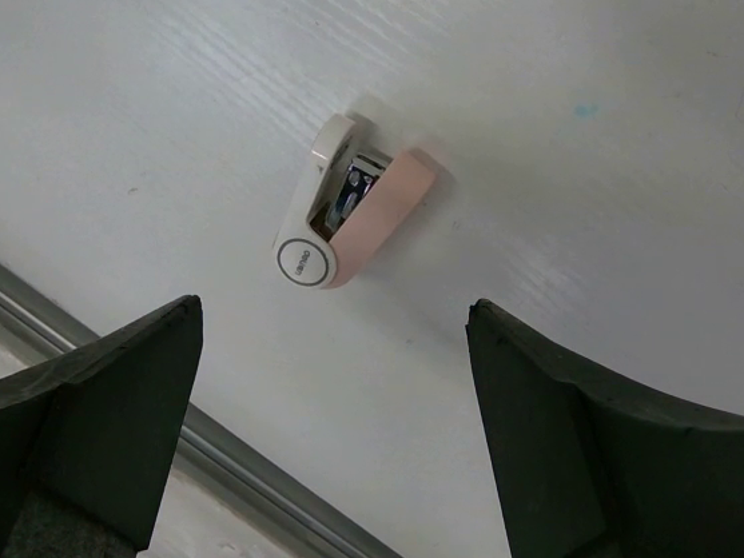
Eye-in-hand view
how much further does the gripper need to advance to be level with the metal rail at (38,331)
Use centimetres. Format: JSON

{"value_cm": 9.0}

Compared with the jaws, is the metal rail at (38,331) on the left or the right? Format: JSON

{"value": "left"}

